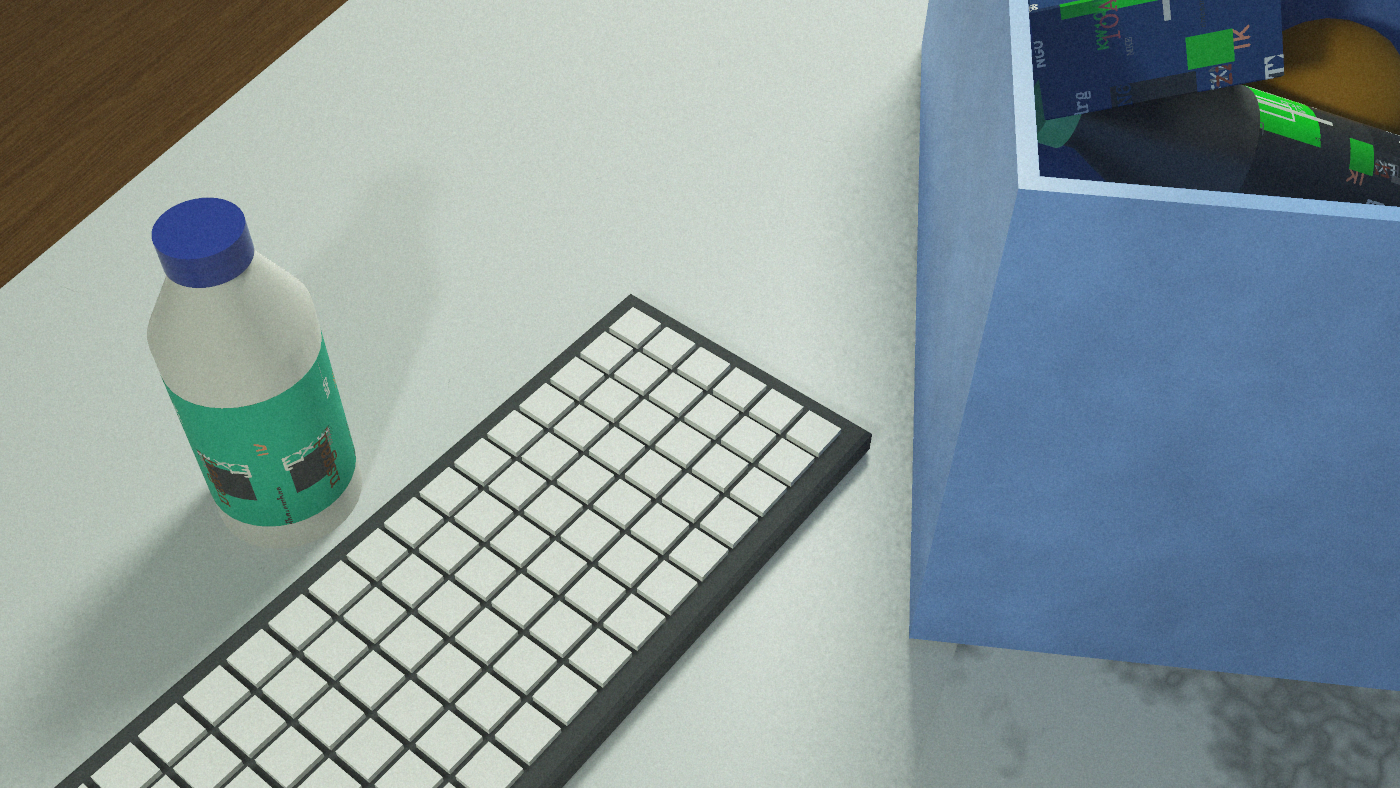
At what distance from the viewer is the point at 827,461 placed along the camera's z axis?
1.829ft

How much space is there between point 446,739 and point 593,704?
0.052 meters

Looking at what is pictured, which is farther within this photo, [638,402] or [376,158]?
[376,158]

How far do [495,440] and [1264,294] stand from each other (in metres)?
0.305

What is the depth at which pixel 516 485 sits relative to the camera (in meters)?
0.544

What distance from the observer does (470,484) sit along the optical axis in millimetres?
544

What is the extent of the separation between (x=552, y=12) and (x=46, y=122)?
1.173 meters

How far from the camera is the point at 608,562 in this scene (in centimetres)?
52.1

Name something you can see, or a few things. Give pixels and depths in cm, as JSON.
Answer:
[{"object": "bottle", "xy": [250, 380], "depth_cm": 47.2}]

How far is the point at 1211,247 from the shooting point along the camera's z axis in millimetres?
359

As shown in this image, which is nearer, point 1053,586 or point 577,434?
point 1053,586

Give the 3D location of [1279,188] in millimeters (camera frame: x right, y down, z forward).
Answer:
(239, -85, 570)

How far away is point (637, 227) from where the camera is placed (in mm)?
668

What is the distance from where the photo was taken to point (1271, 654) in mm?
498

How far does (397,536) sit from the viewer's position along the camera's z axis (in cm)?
53.1

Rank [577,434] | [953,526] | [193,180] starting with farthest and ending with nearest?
[193,180]
[577,434]
[953,526]

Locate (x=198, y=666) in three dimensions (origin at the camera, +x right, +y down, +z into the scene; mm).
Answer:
(-179, 97, 493)

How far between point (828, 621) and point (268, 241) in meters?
0.328
